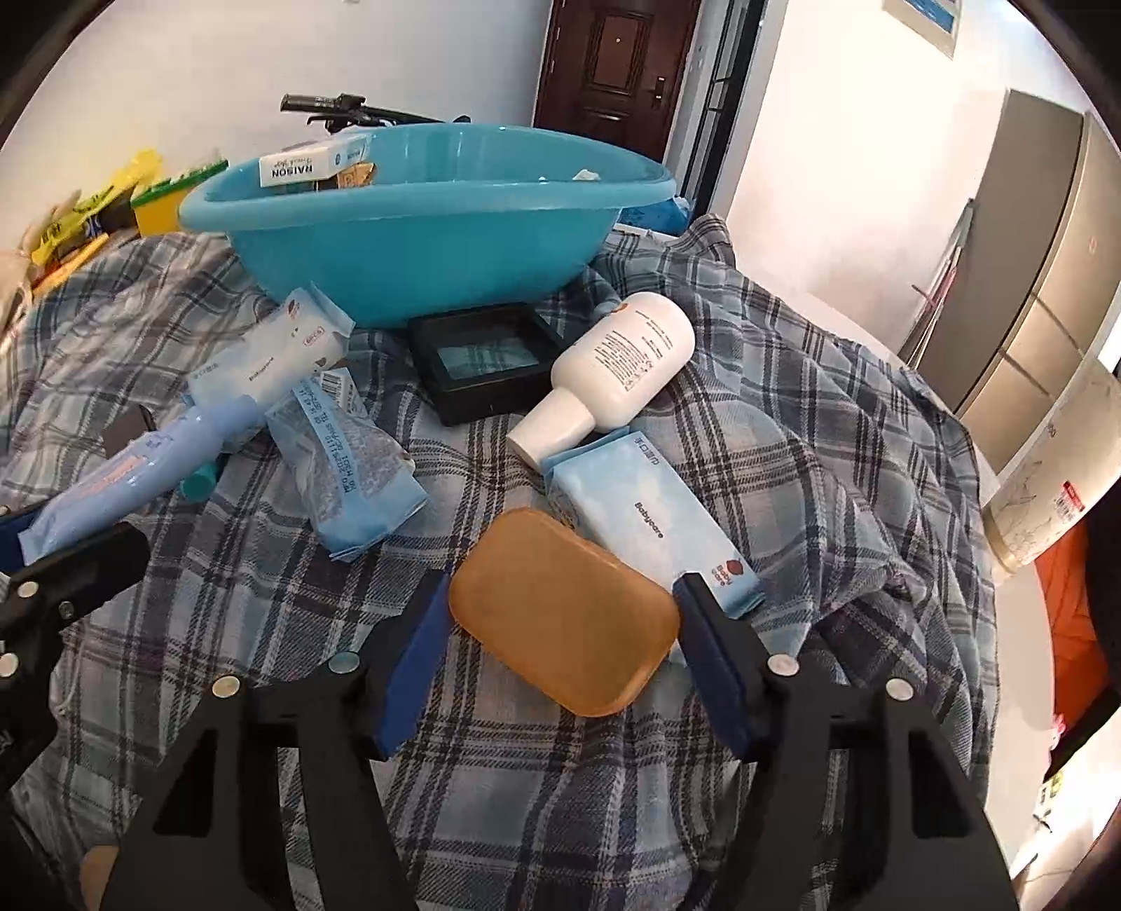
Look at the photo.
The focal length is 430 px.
<question>To have a horizontal scan of the image reach the white bottle at (636, 349) only after the blue wipes pack at (356, 482), should it begin at the right or left edge?</question>
<answer>left</answer>
<question>Would a robot be mistaken if it reported that the white bottle at (636, 349) appears right of the blue wipes pack at (356, 482) in the camera image?</question>
<answer>no</answer>
